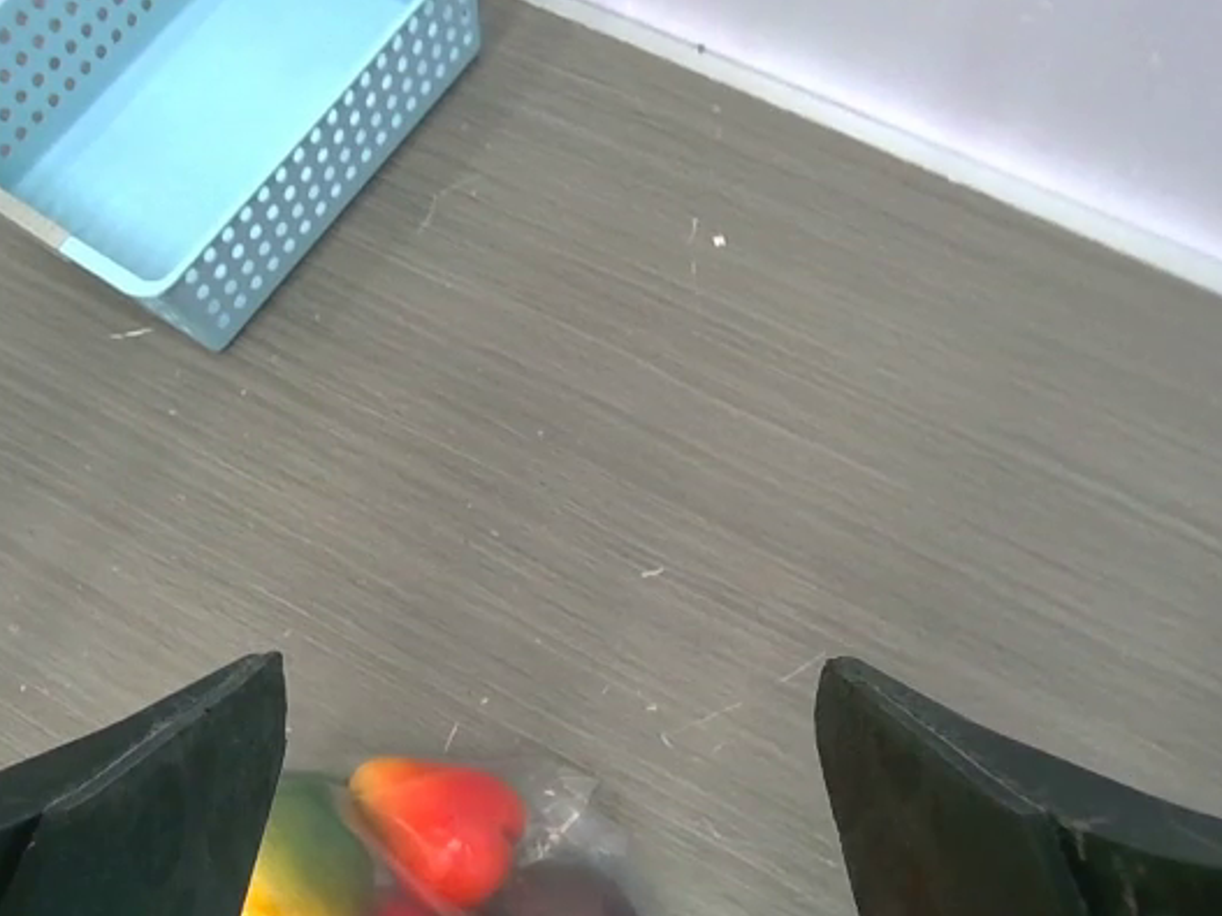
Q1. After the wrist spins the camera 180 degrees about its viewing axis, where does the blue basket @ column 179, row 142 appear, right or left?
A1. Right

Q2. From the middle of the image, which direction, left or right, should a sideways sweep go so that it meets the blue basket @ column 179, row 142 on its way to the border?
A2. Left

